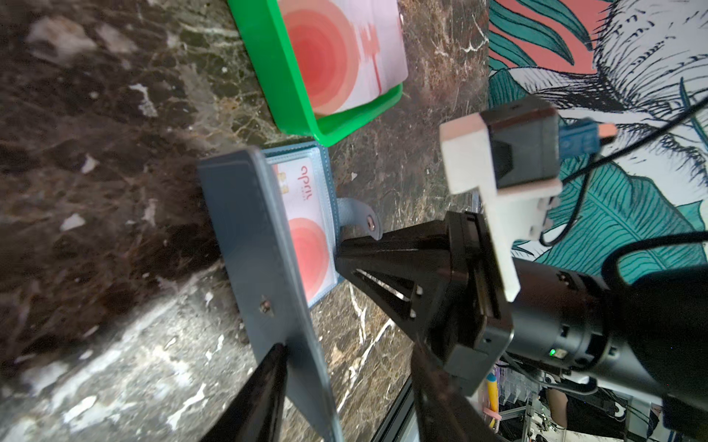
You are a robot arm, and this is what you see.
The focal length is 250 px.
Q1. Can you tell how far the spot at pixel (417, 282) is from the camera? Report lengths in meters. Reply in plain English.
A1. I'd say 0.141 meters.

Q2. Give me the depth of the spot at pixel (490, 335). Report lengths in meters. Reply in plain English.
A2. Looks like 0.110 meters.

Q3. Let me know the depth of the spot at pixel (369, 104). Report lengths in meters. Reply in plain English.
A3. About 0.153 meters from the camera.

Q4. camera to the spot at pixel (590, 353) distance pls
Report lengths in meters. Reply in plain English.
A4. Its depth is about 0.121 meters.

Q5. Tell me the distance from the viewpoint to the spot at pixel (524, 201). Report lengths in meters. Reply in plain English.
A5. Roughly 0.114 meters from the viewpoint.

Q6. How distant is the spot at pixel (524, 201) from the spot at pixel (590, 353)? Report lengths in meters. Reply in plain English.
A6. Roughly 0.080 meters in a straight line.

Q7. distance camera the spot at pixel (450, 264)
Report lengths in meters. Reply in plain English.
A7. Close to 0.136 meters.

